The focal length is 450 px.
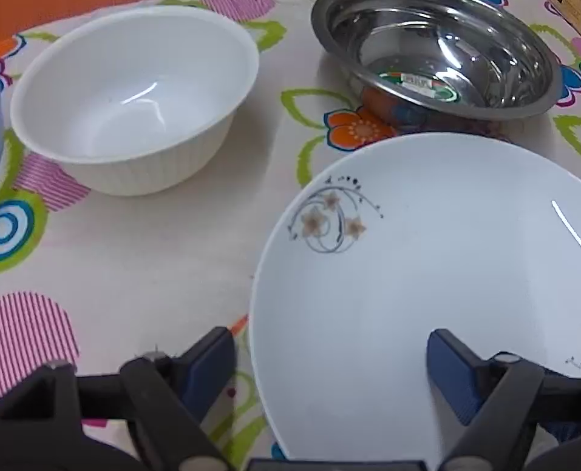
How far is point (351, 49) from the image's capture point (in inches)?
9.44

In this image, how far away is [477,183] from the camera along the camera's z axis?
0.190 meters

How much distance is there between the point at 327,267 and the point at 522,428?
0.109 metres

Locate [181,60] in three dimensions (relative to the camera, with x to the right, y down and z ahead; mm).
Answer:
(-59, -91, 221)

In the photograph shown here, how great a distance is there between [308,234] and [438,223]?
0.206ft

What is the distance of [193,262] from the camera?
0.606 ft

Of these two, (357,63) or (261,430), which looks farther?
(357,63)

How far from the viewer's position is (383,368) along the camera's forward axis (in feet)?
0.532

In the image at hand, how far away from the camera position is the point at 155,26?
8.37 inches

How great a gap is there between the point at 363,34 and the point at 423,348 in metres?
0.180

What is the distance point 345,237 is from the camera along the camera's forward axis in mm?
178

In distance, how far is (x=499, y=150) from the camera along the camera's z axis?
7.36 inches

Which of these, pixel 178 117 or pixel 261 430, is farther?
pixel 178 117

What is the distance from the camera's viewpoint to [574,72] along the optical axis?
0.966 feet

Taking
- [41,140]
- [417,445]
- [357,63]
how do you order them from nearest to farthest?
[417,445] < [41,140] < [357,63]

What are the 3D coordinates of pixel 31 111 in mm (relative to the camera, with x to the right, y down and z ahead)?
(-119, -55, 177)

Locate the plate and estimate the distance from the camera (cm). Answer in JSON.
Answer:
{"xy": [446, 279], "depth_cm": 18.5}

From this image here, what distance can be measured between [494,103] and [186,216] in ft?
0.584
